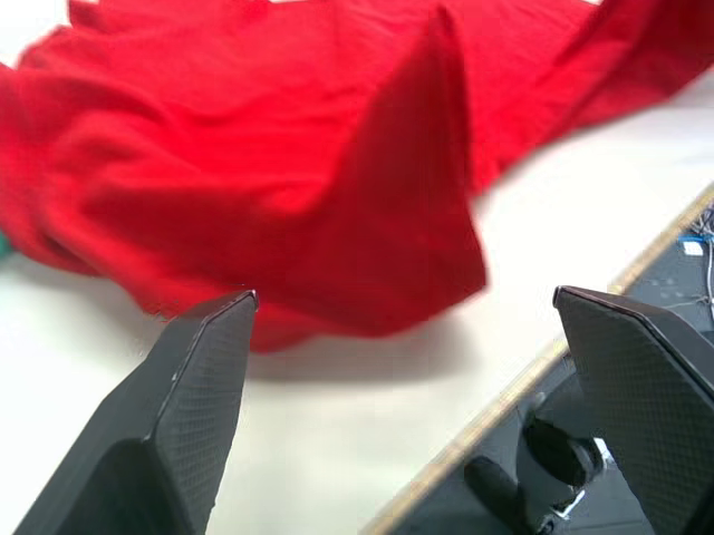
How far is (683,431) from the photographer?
0.062 meters

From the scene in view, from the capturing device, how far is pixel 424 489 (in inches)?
4.85

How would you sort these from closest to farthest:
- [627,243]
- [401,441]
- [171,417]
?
[171,417] < [401,441] < [627,243]

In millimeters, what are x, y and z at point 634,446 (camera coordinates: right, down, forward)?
(47, 30, 73)

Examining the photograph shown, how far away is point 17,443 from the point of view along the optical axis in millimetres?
132

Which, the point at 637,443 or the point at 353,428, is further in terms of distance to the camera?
the point at 353,428

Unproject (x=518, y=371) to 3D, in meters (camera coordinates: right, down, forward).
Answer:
(0.053, 0.034, 0.145)

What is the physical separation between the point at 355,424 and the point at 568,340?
0.220 feet

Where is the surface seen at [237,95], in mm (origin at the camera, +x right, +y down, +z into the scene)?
(-60, -87, 223)

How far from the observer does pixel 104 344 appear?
149mm

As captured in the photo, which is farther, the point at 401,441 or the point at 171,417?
the point at 401,441

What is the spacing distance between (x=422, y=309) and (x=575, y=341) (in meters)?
0.052

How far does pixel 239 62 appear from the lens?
9.67 inches

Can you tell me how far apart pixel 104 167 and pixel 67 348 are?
0.064 m

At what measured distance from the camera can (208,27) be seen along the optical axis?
0.273 m

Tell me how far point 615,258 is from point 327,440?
0.135 m

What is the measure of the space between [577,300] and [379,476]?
73 mm

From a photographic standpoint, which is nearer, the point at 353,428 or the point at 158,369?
the point at 158,369

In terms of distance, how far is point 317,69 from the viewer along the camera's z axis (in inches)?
9.64

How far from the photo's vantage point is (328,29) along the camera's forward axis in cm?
28.3

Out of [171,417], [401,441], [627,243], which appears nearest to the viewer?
[171,417]

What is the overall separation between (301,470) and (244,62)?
21.6 centimetres

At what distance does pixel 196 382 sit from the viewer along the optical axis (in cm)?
6.8
